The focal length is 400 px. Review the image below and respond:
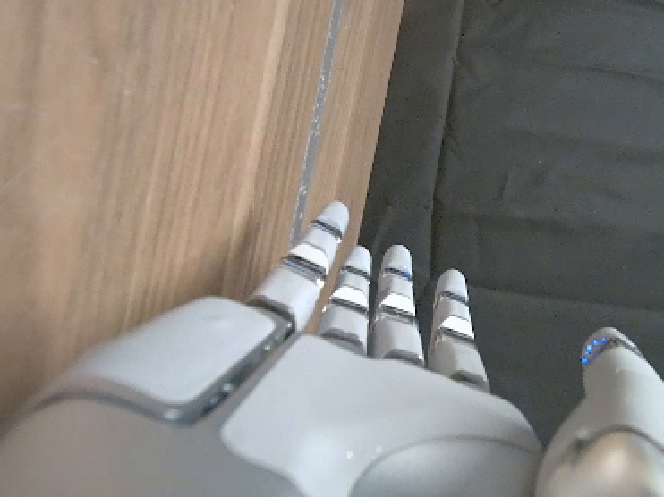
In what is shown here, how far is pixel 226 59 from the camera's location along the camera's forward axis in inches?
6.67

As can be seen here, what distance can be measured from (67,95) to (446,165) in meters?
0.47

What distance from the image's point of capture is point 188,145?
0.514 ft

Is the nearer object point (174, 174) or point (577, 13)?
point (174, 174)

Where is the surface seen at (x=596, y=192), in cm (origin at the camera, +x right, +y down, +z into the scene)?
(35.4, -7.2, 46.9)

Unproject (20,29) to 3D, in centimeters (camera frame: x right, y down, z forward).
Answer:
(-5.9, -4.0, 9.8)

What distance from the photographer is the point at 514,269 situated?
0.50 m

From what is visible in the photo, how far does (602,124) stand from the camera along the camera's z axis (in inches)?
18.33

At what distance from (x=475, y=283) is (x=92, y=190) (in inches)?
18.49

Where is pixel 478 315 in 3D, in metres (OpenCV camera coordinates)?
(0.202, 0.085, 0.512)

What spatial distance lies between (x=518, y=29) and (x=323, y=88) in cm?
36.2

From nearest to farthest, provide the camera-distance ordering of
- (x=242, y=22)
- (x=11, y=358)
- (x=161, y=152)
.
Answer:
(x=11, y=358)
(x=161, y=152)
(x=242, y=22)

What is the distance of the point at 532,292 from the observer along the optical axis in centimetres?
49.3

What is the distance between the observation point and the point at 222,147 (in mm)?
178

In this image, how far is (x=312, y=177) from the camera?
295 millimetres

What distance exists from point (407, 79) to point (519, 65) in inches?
5.91

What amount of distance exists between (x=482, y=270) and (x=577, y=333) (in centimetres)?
15.5

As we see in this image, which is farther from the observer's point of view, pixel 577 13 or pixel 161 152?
pixel 577 13

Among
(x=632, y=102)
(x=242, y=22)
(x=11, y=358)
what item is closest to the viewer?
(x=11, y=358)

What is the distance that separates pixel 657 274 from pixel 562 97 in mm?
259

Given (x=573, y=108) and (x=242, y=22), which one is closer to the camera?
(x=242, y=22)

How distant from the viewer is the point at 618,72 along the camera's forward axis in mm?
459

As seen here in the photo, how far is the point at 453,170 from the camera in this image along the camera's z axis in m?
0.52
